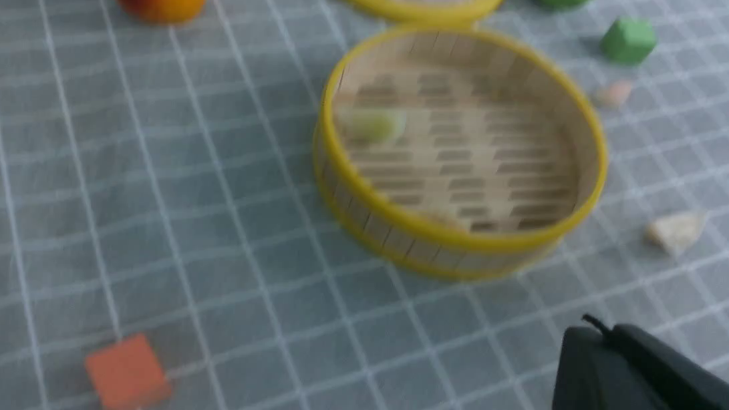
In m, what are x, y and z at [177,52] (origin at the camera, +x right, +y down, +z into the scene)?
(-0.163, -0.133, 0.534)

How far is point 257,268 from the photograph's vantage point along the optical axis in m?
0.435

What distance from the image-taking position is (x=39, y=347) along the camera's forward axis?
37.9cm

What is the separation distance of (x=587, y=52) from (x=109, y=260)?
52.5 centimetres

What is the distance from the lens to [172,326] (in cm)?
40.1

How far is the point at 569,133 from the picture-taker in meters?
0.504

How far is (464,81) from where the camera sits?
54.1cm

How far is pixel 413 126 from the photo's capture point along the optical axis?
19.79 inches

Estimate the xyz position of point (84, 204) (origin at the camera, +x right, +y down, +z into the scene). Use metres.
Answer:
(-0.202, 0.000, 0.439)

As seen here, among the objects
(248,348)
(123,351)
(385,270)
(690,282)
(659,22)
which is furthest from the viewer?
(659,22)

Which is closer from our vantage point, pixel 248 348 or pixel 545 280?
pixel 248 348

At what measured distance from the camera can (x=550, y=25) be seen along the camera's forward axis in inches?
26.57

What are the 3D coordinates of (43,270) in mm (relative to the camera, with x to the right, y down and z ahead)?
(-215, 44, 407)

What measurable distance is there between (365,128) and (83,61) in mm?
247

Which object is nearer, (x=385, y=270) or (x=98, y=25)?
(x=385, y=270)

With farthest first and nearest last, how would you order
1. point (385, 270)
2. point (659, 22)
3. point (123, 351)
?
point (659, 22) → point (385, 270) → point (123, 351)

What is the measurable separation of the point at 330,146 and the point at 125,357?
0.193 m

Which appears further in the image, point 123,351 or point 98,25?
point 98,25

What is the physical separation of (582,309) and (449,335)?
118 mm

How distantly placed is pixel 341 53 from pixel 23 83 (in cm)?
26.7

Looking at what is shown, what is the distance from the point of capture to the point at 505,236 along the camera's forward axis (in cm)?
41.5

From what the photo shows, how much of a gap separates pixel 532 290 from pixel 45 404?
349mm

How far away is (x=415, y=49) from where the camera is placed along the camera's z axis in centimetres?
53.1
